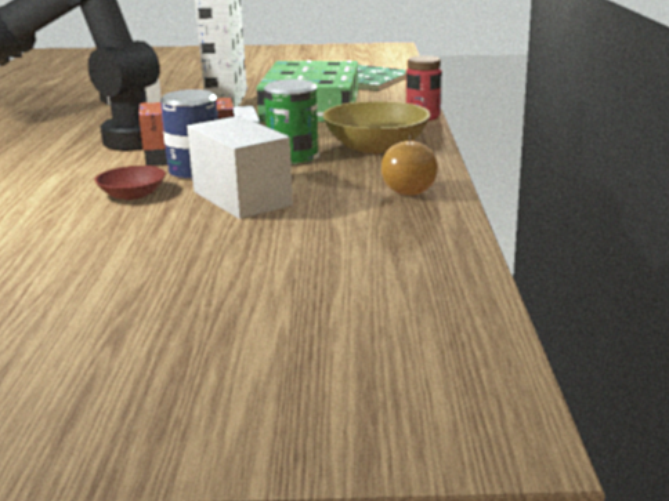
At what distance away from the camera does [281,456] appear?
586 mm

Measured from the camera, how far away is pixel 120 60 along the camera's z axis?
47.62 inches

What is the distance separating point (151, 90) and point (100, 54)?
266 mm

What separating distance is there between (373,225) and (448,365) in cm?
31.3

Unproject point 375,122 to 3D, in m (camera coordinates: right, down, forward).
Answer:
(0.065, -0.204, 1.306)

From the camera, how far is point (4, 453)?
1.972 feet

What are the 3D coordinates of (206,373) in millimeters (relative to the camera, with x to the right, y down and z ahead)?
(-106, 102, 688)

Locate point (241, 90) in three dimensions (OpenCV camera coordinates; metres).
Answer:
(-0.173, -0.298, 1.534)

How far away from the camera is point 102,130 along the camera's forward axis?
1264 millimetres

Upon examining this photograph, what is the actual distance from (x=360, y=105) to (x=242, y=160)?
38.4 centimetres

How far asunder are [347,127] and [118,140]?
0.353m

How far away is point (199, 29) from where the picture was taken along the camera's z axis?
1.403 m

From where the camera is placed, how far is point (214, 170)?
3.350 ft

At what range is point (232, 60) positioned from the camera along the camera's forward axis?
1.439 metres

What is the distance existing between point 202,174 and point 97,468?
0.535 metres

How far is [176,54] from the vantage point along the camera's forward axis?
197.2cm

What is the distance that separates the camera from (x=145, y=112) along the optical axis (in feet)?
3.841

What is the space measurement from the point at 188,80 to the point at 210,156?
2.430 ft
